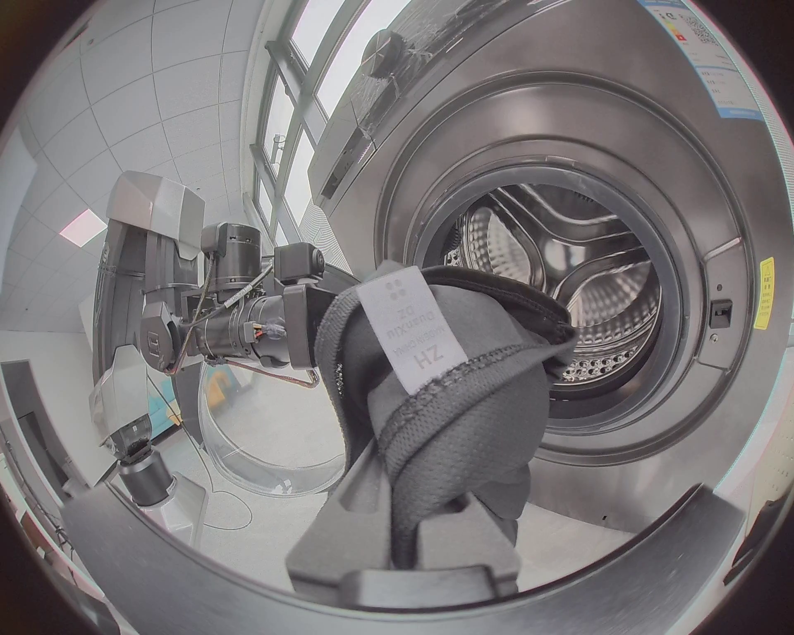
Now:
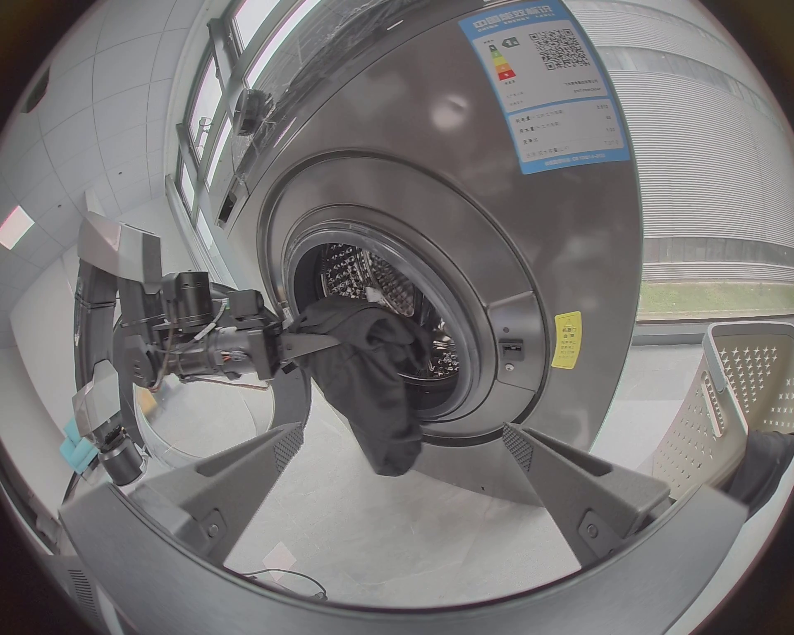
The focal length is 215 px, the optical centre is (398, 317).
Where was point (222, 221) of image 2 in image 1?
[325, 198]
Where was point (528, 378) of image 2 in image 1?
[726, 351]
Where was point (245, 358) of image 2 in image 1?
moved
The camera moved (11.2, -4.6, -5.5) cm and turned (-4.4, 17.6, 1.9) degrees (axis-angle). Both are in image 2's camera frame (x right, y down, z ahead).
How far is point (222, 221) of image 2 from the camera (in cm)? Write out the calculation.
Same point in image 1: (325, 198)
Lens distortion: too large to triangulate
Estimated depth ≈ 33.1 cm
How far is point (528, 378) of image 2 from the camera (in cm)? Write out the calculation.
Same point in image 1: (726, 351)
Lens distortion: too large to triangulate
Estimated depth ≈ 18.0 cm
